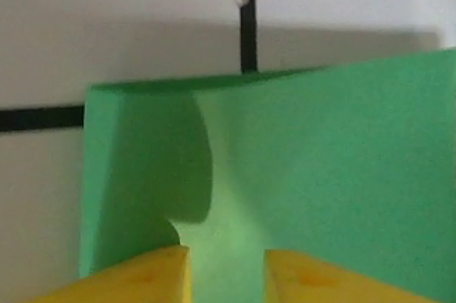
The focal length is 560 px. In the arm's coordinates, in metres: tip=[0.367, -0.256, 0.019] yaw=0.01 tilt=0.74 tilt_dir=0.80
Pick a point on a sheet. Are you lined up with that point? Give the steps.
Sheet: at (333, 156)
Where the gripper would land if lowered vertically: (198, 262)
Offset right in the picture ≈ 0.031 m
Offset up in the picture ≈ 0.018 m
Picture right, in the arm's axes = (cos(yaw), sin(yaw)) = (cos(0.01), sin(0.01)) = (1.000, 0.010)
Picture up, in the arm's axes = (-sin(yaw), cos(yaw)) = (-0.010, 1.000)
Move = offset right * picture right + offset up * picture up = 0.031 * (1.000, 0.010) + 0.018 * (-0.010, 1.000) = (0.031, 0.018) m
Goal = tip + move = (0.367, -0.256) + (0.031, 0.018) = (0.398, -0.238) m
Distance to move = sqrt(0.031^2 + 0.018^2) = 0.036 m
Lined up (within 0.02 m)? 0.036 >= 0.02, so no
